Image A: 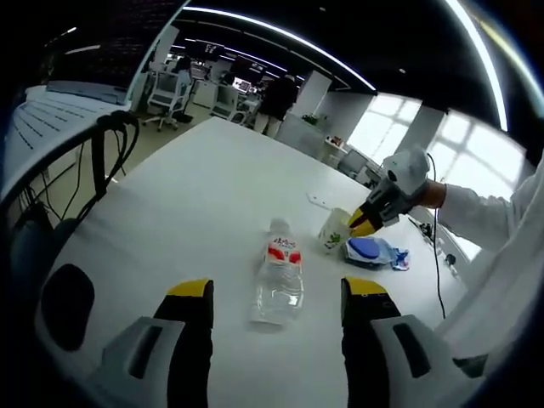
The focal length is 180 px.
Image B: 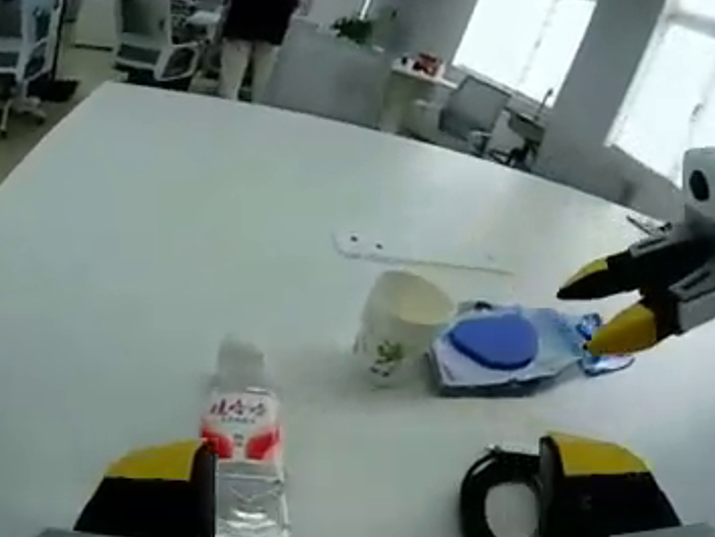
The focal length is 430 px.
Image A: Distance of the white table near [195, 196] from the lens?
approximately 12.3 inches
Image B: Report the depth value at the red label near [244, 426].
approximately 8.8 inches
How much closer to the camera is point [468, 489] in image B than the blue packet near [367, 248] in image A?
5.8 inches
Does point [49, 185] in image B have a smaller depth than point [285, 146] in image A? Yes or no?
yes
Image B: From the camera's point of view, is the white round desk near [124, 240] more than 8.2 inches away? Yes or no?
yes
